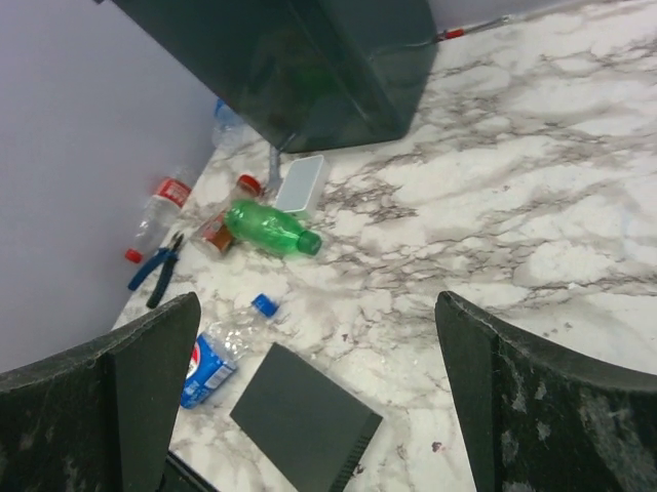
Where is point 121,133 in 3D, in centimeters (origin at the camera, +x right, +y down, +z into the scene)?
(-41.0, -22.5, 77.9)

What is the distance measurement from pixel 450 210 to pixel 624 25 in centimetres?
29.5

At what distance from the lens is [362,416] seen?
376 mm

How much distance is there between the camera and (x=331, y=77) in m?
0.487

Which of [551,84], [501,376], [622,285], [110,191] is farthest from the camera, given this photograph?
[110,191]

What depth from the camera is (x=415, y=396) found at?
1.258 ft

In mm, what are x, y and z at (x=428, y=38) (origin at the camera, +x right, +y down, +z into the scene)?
(145, -315, 595)

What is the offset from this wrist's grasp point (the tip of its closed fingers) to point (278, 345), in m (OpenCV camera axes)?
(-0.057, 0.095, 0.327)

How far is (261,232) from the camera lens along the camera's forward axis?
1.849 ft

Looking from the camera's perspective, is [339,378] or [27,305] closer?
[339,378]

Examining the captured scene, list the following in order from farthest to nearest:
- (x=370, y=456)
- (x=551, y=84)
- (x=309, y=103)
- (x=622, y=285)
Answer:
(x=309, y=103)
(x=551, y=84)
(x=370, y=456)
(x=622, y=285)

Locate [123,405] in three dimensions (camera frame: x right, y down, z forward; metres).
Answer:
(-0.050, 0.038, 0.096)

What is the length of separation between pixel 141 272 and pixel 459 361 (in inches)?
30.06

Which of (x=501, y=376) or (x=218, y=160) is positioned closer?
(x=501, y=376)

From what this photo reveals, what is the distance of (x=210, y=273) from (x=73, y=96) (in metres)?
0.411

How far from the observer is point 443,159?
511 mm

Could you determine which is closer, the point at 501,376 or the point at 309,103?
the point at 501,376

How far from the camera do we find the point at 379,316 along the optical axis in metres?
0.449

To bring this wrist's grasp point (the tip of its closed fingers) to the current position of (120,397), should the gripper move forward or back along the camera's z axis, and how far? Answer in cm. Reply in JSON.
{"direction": "back", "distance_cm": 5.4}

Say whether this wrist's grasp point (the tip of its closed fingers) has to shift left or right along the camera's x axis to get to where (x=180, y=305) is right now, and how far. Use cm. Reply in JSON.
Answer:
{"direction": "left", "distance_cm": 4.4}

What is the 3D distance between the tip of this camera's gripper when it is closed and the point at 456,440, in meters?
0.270

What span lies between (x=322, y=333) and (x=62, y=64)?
26.11 inches

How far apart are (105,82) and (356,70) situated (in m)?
0.543

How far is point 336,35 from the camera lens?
1.418 ft

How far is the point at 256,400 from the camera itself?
0.455 m

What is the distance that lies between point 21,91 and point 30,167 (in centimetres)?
12.3

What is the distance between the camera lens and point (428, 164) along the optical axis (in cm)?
52.1
